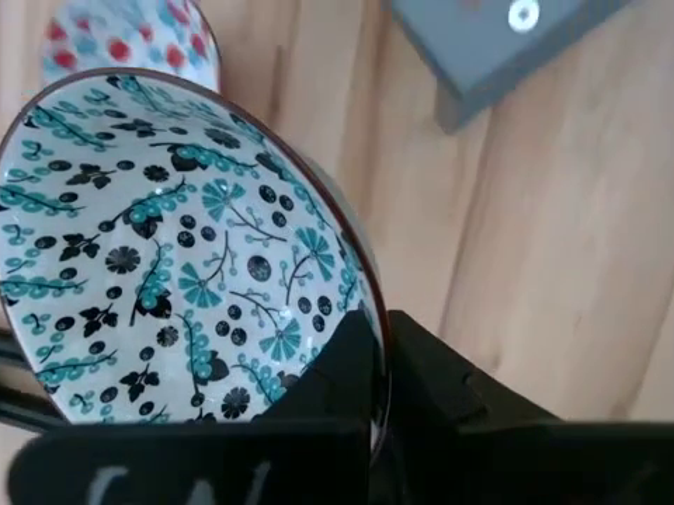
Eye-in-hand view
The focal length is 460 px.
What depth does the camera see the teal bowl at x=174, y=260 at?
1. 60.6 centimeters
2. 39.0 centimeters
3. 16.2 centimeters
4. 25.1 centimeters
3. 16.2 centimeters

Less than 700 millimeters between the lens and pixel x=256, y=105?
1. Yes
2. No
1. Yes

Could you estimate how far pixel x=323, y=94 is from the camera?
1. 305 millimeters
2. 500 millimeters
1. 305 millimeters

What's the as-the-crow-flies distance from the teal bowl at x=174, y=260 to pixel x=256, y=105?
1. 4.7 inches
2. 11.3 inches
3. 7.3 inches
3. 7.3 inches

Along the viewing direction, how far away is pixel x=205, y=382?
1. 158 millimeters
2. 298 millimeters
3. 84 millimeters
1. 158 millimeters

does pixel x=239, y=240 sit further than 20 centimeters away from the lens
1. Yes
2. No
2. No

